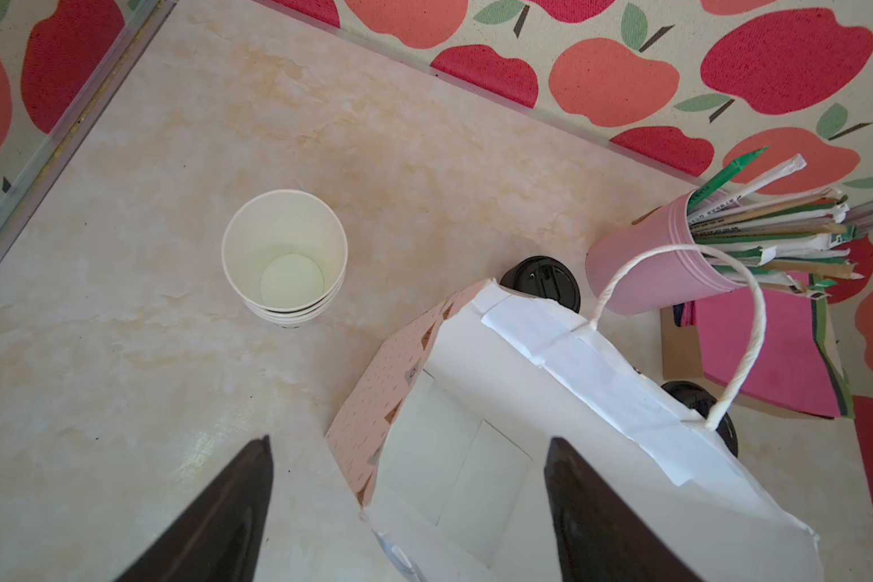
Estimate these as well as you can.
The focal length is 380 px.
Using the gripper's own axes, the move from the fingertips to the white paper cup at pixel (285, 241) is 11 centimeters to the left, 7 centimeters down and 25 centimeters forward.
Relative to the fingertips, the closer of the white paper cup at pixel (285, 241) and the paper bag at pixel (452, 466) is the white paper cup.
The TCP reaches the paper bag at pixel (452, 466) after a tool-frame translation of 5 centimeters to the right, 30 centimeters down and 20 centimeters forward.
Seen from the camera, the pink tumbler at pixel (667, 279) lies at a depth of 42 centimeters.
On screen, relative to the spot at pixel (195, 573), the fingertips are higher.
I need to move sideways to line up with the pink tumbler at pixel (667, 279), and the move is 29 centimeters to the right.
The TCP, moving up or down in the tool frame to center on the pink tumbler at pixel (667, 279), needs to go 14 centimeters down.
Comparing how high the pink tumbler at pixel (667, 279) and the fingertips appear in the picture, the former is higher.
